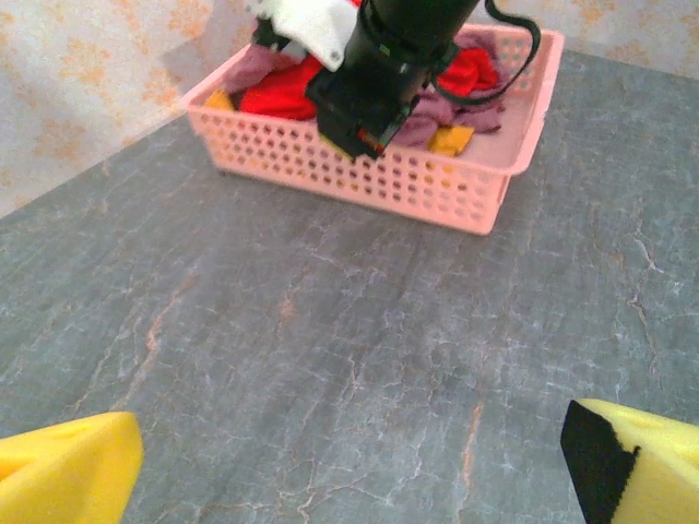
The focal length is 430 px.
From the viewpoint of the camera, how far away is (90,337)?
14.16 inches

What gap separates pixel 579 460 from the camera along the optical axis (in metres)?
0.088

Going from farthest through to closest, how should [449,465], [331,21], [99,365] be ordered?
[99,365] → [331,21] → [449,465]

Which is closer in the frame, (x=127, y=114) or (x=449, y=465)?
(x=449, y=465)

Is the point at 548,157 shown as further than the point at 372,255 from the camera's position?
Yes

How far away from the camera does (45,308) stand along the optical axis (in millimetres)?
385

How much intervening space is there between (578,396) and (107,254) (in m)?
0.427

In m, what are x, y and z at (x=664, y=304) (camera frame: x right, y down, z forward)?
(0.251, 0.032, 0.333)

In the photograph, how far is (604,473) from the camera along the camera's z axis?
80 mm

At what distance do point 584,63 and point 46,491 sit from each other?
70.1 cm

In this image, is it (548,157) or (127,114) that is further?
(127,114)

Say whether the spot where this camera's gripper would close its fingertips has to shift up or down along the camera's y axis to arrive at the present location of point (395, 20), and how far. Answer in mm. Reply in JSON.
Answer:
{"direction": "up", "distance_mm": 166}

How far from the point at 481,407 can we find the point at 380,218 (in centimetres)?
19.9

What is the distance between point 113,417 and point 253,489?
0.723 ft

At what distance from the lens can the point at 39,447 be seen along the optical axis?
7.4 cm

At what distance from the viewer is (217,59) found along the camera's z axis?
600 millimetres

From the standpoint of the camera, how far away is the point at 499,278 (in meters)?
0.362

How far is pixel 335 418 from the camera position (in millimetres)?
299

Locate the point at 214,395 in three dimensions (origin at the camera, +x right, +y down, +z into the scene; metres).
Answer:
(-0.096, 0.098, 0.317)

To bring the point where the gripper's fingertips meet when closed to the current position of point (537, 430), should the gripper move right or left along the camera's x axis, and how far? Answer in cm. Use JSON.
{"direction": "right", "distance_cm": 12.7}

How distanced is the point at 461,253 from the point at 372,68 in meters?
0.185

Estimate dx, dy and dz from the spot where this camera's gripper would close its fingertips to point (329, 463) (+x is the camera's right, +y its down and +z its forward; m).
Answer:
(-0.011, 0.097, 0.187)

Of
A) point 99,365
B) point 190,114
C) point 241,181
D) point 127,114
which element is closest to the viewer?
point 99,365

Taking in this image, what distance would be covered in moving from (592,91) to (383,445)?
505mm

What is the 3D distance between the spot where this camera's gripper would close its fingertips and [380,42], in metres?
0.227

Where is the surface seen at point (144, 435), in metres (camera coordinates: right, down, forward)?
(-0.142, 0.122, 0.303)

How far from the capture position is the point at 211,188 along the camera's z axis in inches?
18.63
